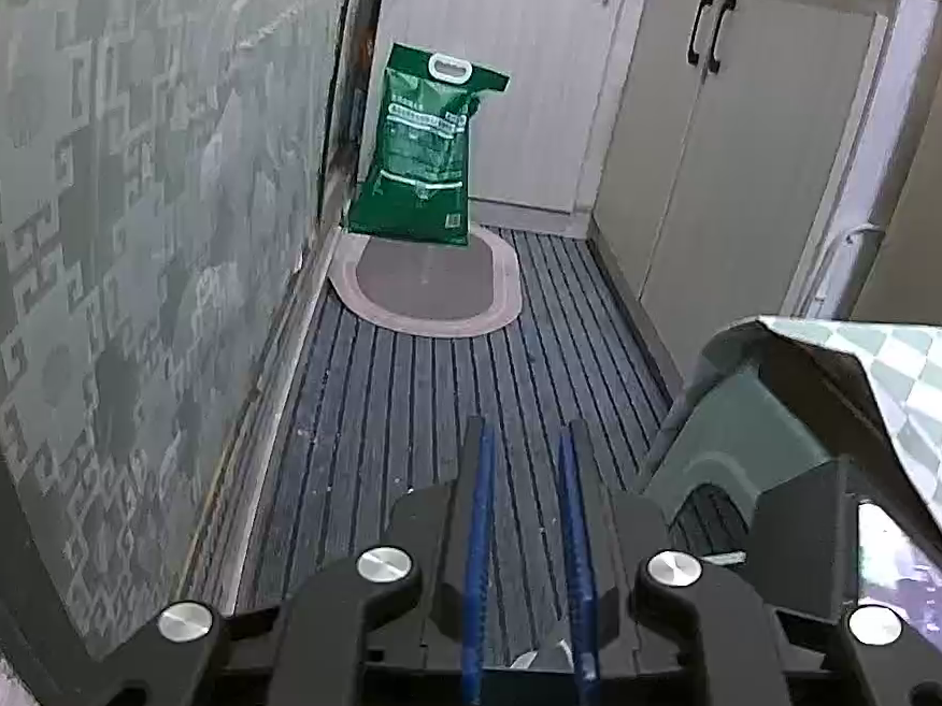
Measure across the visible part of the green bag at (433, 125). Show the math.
Actual span ~ 42.2 cm
Edges: (405, 239), (451, 56)
Apparent span = sqrt((451 - 405)**2 + (239 - 56)**2) = 189 px
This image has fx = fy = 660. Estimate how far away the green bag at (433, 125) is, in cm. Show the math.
Depth = focal length * actual span / apparent span = 660 * 42.2 / 189 = 147.4 cm
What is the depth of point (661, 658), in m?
0.066
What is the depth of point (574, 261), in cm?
156.2
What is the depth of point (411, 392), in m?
0.974
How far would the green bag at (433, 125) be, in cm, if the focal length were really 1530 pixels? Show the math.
Depth = focal length * actual span / apparent span = 1530 * 42.2 / 189 = 341.6 cm
